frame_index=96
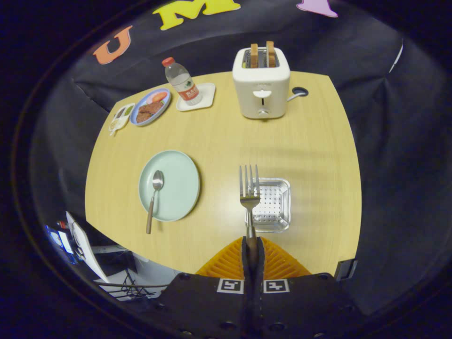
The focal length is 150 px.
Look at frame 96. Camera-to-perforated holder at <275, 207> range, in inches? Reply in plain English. Along the camera's viewing axis, the perforated holder at <275, 207> is 12.7 in out.
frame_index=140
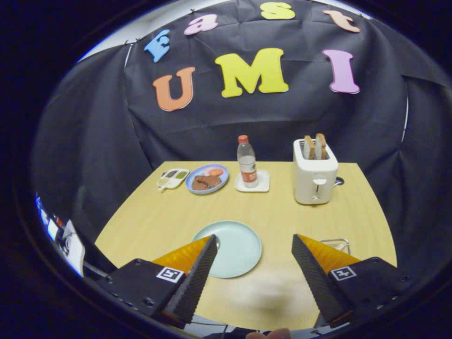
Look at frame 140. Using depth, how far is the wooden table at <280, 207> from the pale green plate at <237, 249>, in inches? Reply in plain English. A string stretched from the wooden table at <280, 207> to the pale green plate at <237, 249> would measure 8.6 in.
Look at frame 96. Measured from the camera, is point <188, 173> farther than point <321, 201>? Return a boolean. True
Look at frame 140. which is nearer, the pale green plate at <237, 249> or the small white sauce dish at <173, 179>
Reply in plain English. Comparing the pale green plate at <237, 249> and the small white sauce dish at <173, 179>, the smaller distance from the camera belongs to the pale green plate.
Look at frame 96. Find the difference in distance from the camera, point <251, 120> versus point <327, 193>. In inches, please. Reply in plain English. From the camera, point <251, 120> is more distant than point <327, 193> by 4.3 in.
